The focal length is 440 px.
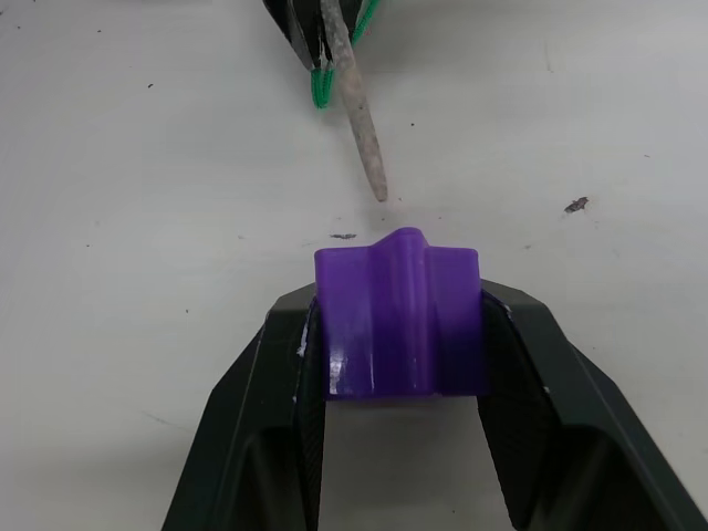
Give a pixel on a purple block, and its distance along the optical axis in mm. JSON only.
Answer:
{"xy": [401, 323], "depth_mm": 77}

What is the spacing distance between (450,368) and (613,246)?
0.198 feet

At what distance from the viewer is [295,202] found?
0.364 ft

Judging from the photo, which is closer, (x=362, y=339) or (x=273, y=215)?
(x=362, y=339)

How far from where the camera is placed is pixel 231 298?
0.336ft

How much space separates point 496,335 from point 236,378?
4.4 centimetres

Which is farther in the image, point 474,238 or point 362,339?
point 474,238

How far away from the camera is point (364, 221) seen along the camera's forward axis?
0.11 metres

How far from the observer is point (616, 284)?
0.10 meters

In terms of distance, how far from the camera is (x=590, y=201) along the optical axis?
111mm

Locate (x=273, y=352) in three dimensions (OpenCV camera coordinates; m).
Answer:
(-0.012, 0.014, 0.067)

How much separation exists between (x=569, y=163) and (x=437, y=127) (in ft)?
0.12

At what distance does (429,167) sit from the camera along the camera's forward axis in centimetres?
11.3

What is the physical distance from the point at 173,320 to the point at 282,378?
0.162 ft

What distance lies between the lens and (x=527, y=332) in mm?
68

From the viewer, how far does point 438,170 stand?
0.371 ft

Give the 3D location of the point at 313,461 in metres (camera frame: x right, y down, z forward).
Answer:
(-0.006, 0.031, 0.068)
